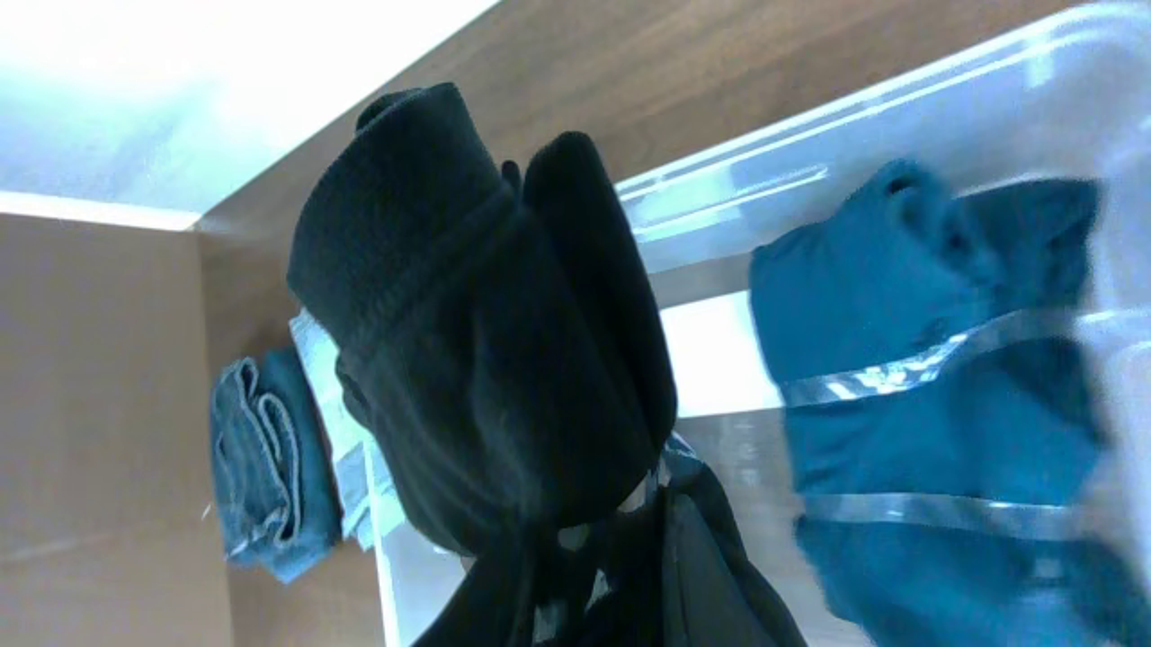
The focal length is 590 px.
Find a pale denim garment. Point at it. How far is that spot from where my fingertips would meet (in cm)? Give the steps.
Where the fingertips would meet: at (569, 535), depth ≈ 9.5 cm
Pale denim garment: at (270, 459), depth ≈ 61.8 cm
Forward = object depth - fingertip depth = 61.8 - 9.5 = 52.3 cm
Right of the fingertips ≈ -31.9 cm
Down from the fingertips ≈ 11.2 cm
Distance = sqrt(forward^2 + right^2 + down^2) = sqrt(52.3^2 + (-31.9)^2 + 11.2^2) = 62.3 cm
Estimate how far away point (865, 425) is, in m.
0.252
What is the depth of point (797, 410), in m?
0.282
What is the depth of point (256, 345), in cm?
76.5
